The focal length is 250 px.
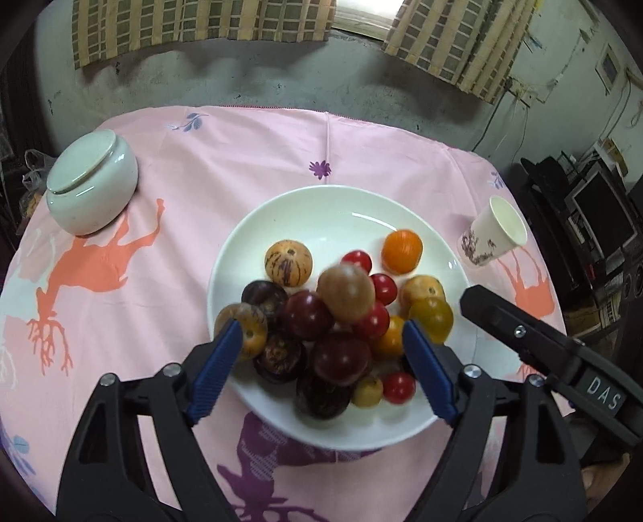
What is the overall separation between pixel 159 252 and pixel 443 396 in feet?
0.849

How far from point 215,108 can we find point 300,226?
0.291m

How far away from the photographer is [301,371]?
0.171 metres

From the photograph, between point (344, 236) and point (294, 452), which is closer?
point (294, 452)

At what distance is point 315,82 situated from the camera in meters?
0.700

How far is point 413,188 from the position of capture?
337 mm

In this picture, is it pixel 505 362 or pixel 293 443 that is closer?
pixel 293 443

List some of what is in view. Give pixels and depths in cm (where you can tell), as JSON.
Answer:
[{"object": "lidded white jar", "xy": [92, 188]}, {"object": "pink tablecloth", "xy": [241, 169], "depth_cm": 28.4}, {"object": "striped pale fruit", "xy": [287, 263], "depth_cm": 19.9}, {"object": "white plate", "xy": [321, 208], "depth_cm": 26.4}]

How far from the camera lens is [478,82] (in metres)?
0.524

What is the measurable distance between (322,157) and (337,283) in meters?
0.228

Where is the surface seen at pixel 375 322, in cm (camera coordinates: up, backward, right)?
(-4.8, -17.1, 3.9)

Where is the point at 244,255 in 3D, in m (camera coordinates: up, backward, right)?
(0.000, -0.216, -0.070)

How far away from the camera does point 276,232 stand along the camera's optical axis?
24.3 cm

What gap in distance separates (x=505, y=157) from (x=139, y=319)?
56.31 inches

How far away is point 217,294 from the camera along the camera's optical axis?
18.3cm

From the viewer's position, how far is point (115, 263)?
194 millimetres

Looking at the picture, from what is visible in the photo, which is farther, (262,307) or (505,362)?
(505,362)

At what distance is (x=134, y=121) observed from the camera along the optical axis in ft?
0.987
